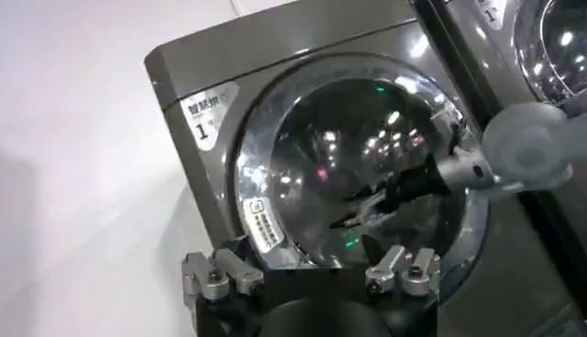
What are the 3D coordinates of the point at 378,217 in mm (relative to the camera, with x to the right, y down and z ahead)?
(182, 98, 657)

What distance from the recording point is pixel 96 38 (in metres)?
1.395

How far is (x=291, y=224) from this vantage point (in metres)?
0.617

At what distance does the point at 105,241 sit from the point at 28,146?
514 millimetres

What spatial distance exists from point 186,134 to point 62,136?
1017mm

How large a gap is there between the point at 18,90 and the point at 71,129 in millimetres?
282

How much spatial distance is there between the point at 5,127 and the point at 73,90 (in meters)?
0.295

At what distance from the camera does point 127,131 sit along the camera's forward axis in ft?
4.331

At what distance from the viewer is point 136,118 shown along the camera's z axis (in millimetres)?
1338

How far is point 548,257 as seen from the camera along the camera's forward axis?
2.262 ft

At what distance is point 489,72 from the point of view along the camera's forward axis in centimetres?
78.1

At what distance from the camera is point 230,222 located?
0.592 meters

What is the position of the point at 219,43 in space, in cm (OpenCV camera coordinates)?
(-16.2, -28.0, 65.5)

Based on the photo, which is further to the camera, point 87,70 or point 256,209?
point 87,70

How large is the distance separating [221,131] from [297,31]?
295mm

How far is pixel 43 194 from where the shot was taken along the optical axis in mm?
1213

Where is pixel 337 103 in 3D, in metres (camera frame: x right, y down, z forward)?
(0.097, -0.153, 0.675)

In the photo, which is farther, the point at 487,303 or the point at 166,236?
the point at 166,236

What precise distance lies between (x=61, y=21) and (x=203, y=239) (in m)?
1.207

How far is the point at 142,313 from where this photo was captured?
116.8 cm

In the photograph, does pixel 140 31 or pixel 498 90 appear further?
pixel 140 31
